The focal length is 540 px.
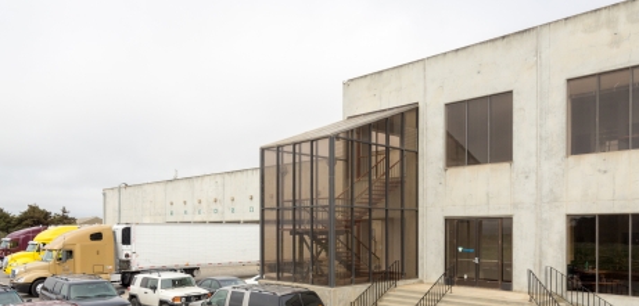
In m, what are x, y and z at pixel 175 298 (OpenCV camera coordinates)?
(-5.03, 5.12, 18.94)

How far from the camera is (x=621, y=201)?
14.7 metres

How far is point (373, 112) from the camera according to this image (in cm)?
2212

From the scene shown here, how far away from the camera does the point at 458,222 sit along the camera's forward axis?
19.1 meters

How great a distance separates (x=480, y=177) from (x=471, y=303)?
4.47 m

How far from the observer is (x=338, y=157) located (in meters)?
18.6

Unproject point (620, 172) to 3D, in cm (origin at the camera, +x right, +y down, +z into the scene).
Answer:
(862, 56, 1484)

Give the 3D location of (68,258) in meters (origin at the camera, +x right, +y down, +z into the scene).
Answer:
(-12.22, 5.18, 26.82)

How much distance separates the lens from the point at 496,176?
17.8 m

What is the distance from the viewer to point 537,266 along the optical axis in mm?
16474

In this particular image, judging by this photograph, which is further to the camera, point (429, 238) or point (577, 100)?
point (429, 238)

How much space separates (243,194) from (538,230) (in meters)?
30.7

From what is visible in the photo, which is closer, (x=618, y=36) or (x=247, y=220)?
(x=618, y=36)

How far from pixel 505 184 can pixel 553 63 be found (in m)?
4.18

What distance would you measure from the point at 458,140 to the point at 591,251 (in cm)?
602

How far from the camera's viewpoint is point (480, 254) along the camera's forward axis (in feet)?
59.9

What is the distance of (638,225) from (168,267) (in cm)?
2266

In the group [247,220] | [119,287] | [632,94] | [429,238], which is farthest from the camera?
[247,220]

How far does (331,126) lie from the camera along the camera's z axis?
68.4 feet

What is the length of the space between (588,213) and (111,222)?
2417 inches

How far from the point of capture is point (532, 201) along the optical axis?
16.7 metres

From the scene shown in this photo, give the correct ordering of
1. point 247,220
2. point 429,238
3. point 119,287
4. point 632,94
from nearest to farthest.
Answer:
point 632,94, point 429,238, point 119,287, point 247,220

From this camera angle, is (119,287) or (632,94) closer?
(632,94)
